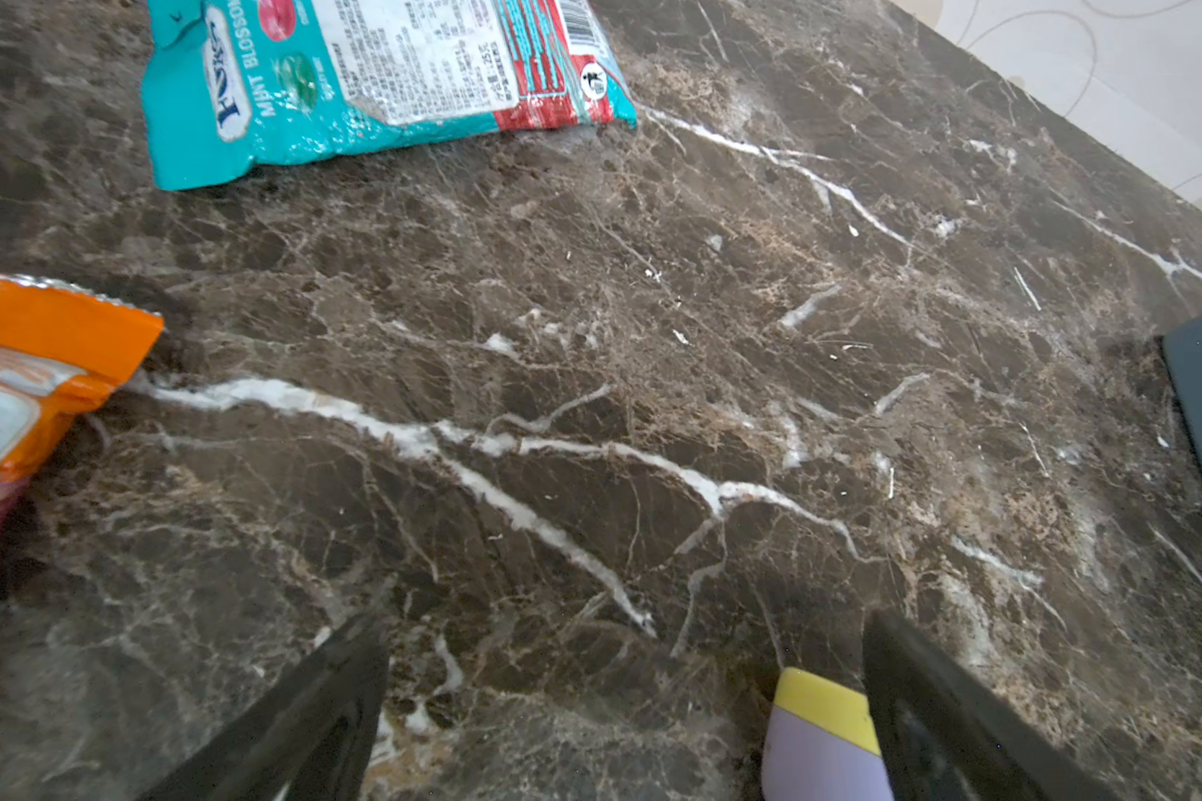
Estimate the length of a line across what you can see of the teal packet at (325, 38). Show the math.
Real span ≈ 15.1 cm
Endpoints: (150, 63), (587, 2)
Span in pixels = √((587 − 150)² + (63 − 2)²) = 441 px
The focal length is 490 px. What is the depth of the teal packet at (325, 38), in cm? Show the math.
Distance = focal length × real span ÷ span in pixels = 490 × 15.1 ÷ 441 = 16.8 cm
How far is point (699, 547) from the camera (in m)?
0.164
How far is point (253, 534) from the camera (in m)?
0.128
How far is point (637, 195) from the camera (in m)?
0.210
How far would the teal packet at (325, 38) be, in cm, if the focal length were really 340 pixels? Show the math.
Distance = focal length × real span ÷ span in pixels = 340 × 15.1 ÷ 441 = 11.6 cm
